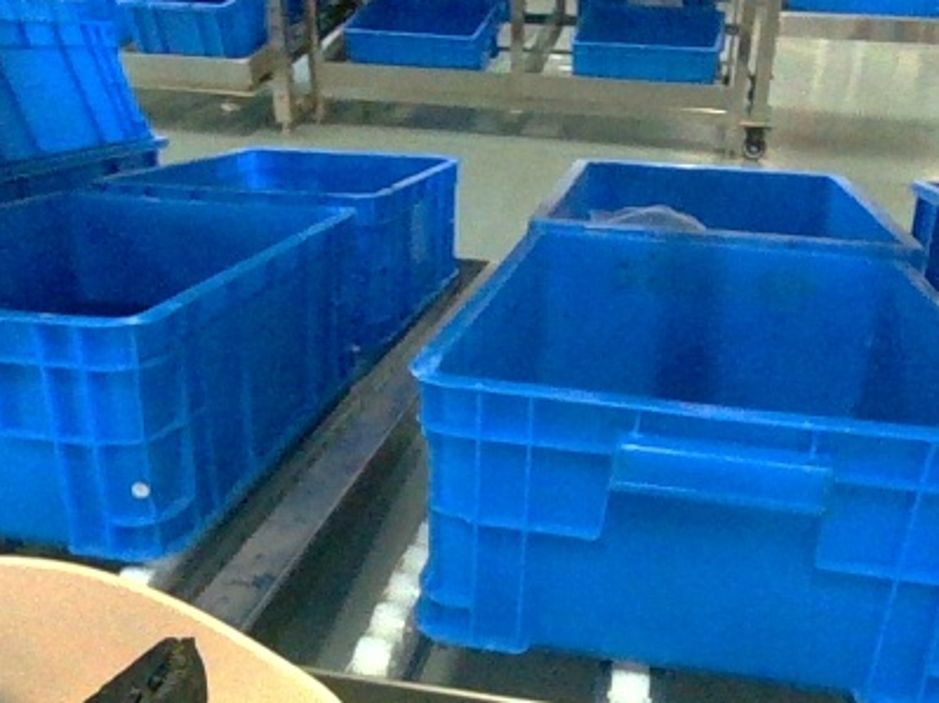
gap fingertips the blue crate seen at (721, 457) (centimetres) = 36
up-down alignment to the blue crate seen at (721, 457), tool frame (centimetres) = down 15
